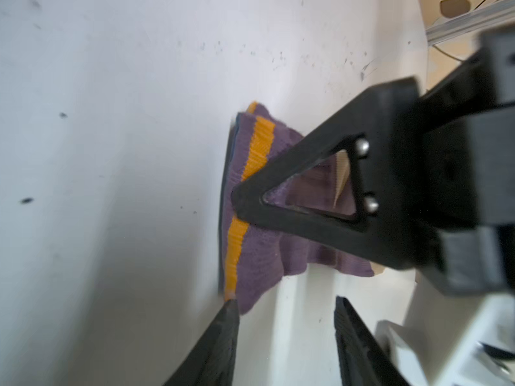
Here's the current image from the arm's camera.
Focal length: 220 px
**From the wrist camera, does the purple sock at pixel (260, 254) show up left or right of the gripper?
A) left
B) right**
A)

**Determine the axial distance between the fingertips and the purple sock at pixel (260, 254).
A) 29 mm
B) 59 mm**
A)

